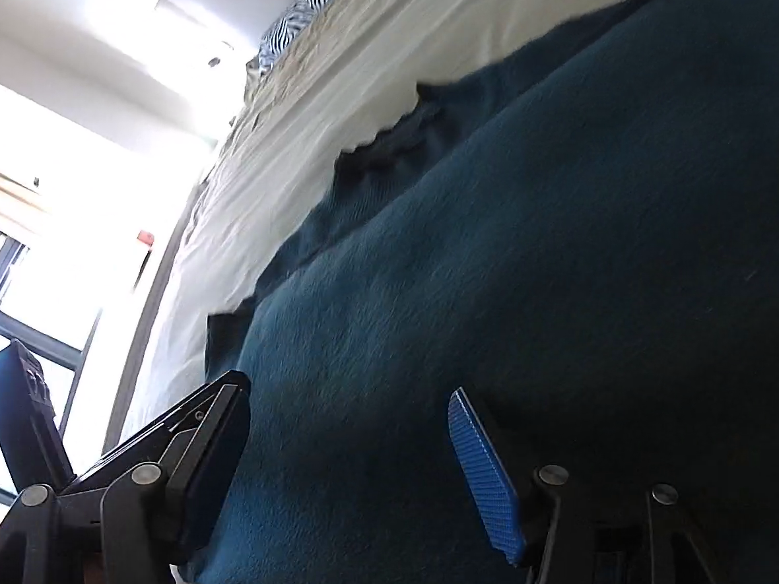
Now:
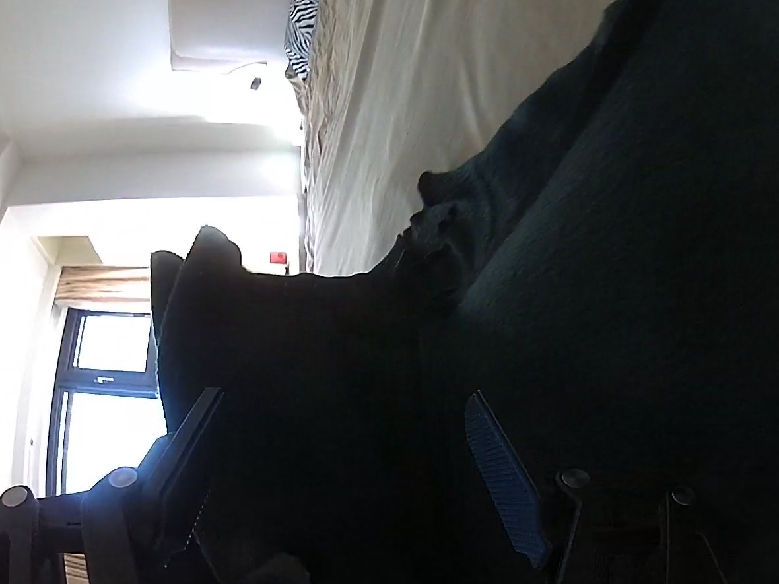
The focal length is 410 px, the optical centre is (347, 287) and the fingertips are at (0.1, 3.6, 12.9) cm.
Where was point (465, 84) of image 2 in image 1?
[487, 36]
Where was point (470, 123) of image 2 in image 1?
[486, 52]
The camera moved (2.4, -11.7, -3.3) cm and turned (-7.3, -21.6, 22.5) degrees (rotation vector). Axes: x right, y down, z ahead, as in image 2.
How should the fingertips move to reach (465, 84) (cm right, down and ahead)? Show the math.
Same point in image 1: (487, 36)
Lens distortion: too large to triangulate
Estimated depth ≈ 18.9 cm
Right of the camera ≈ 6.2 cm
Down from the camera ≈ -10.6 cm
From the fingertips = (right, down, depth) - fingertips = (6.2, -10.6, 18.9) - (0.1, 3.6, 12.9) = (6.1, -14.2, 6.0) cm
Between the fingers? no
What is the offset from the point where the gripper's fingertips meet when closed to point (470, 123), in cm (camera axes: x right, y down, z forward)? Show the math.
Same point in image 1: (486, 52)
Lens distortion: too large to triangulate
Estimated depth ≈ 18.7 cm
Right of the camera ≈ 6.2 cm
Down from the camera ≈ -8.2 cm
From the fingertips = (right, down, depth) - fingertips = (6.2, -8.2, 18.7) - (0.1, 3.6, 12.9) = (6.1, -11.8, 5.8) cm
Between the fingers? no
